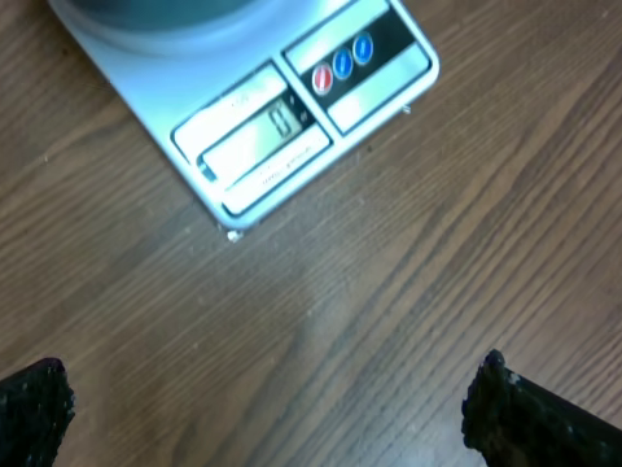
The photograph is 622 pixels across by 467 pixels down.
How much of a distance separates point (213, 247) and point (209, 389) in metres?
0.075

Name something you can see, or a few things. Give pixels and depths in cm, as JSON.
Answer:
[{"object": "scale", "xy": [289, 117], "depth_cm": 22.1}]

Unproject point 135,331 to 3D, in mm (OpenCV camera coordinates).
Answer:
(-93, 52, 216)

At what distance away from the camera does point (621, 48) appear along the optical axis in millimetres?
273

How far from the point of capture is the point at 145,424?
0.212 m

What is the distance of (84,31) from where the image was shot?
8.06 inches

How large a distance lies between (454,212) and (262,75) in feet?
0.429

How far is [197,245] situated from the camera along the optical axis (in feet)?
0.738

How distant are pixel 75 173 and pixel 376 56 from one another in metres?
0.176

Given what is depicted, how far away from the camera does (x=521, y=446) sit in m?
0.084

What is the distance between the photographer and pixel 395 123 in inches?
9.77

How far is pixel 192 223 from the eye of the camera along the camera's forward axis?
226 mm

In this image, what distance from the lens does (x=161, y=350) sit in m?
0.217

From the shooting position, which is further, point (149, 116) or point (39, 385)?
point (149, 116)

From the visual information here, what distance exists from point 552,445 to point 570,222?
217 mm

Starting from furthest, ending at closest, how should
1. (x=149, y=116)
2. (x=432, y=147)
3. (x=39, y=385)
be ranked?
(x=432, y=147), (x=149, y=116), (x=39, y=385)

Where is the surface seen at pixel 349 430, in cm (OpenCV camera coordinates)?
(2.0, 10.5, 22.6)
